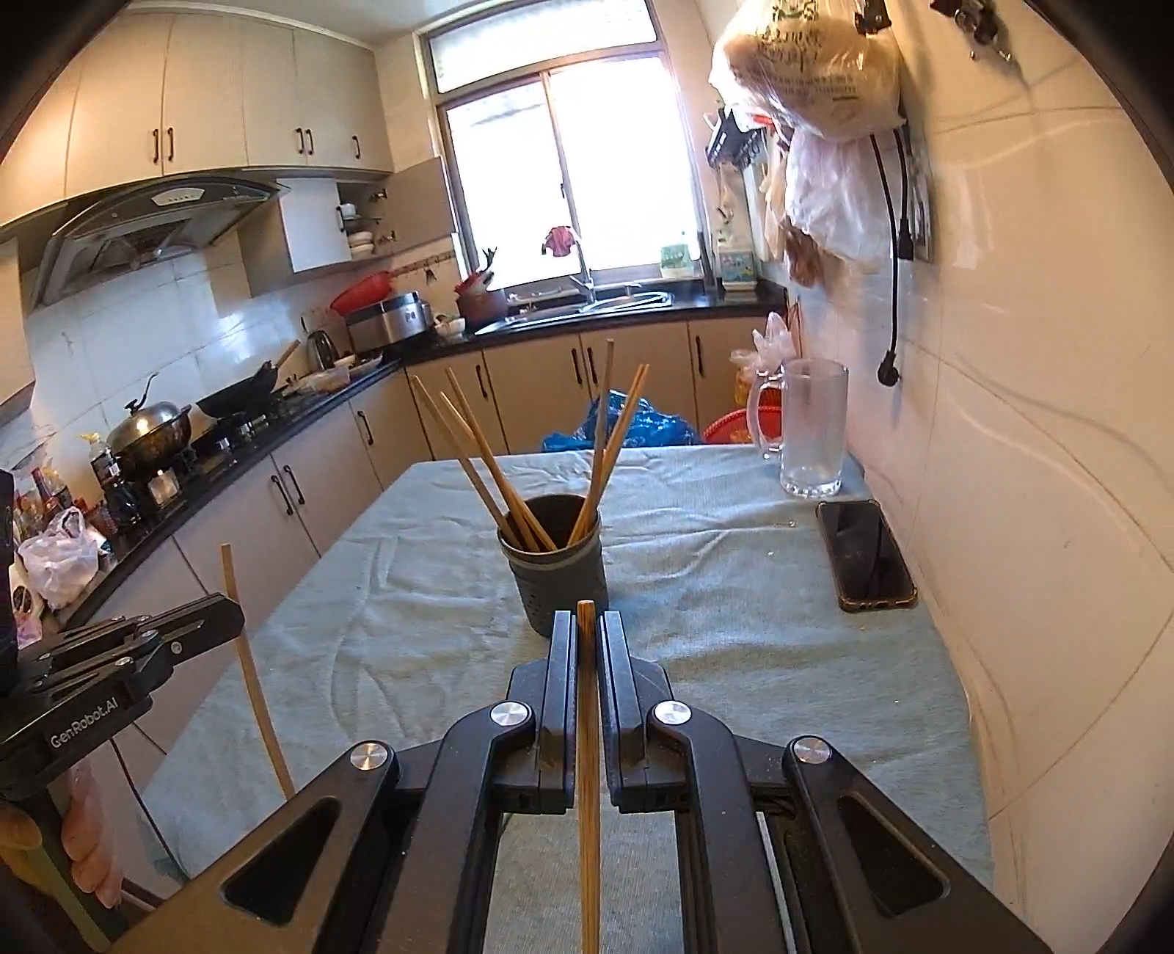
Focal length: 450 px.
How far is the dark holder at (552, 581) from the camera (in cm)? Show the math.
Physical size ≈ 7.1 cm
Opposite edges: (515, 578), (601, 545)
Apparent size = √((601 - 515)² + (578 - 545)²) = 92 px
Distance = focal length · physical size / apparent size = 450 · 7.1 / 92 = 34.7 cm
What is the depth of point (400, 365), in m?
1.628
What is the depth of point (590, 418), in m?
1.096
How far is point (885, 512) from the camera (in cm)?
67.0
